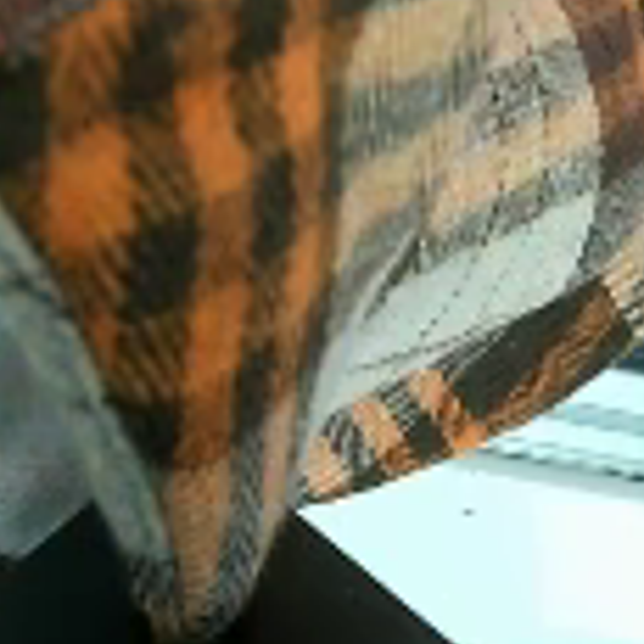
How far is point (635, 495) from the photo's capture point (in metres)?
0.460

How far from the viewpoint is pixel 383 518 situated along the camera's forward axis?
45.6cm

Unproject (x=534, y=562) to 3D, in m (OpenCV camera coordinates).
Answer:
(0.075, 0.086, 0.467)

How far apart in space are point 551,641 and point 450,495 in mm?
73

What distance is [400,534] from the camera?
0.459 m

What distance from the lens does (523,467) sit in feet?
1.485

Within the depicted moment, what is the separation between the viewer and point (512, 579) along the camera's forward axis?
46.9cm

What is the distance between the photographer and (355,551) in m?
0.461

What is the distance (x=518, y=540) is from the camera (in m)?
0.463

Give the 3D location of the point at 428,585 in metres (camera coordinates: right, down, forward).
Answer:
(0.038, 0.095, 0.467)

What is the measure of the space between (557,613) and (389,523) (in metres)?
0.072

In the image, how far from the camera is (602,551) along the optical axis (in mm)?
467

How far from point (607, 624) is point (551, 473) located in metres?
0.067

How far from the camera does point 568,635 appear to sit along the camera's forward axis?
0.479 meters

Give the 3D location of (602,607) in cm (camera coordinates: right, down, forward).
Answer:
(10.0, 10.3, 47.6)
